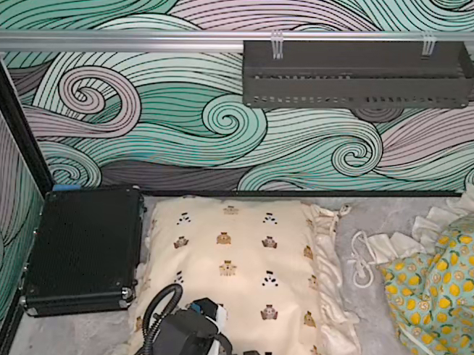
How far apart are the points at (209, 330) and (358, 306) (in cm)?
48.4
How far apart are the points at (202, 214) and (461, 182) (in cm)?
63.1
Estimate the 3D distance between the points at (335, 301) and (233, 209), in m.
0.267
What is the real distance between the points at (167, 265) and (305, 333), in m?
0.282
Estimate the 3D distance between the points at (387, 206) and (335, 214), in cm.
15.2
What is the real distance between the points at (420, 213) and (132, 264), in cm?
64.2
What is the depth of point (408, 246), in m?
1.088
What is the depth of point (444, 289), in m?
1.004
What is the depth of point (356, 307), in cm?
104.2
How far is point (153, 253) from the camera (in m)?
1.004
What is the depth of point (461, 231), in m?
1.036
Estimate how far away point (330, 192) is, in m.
1.271
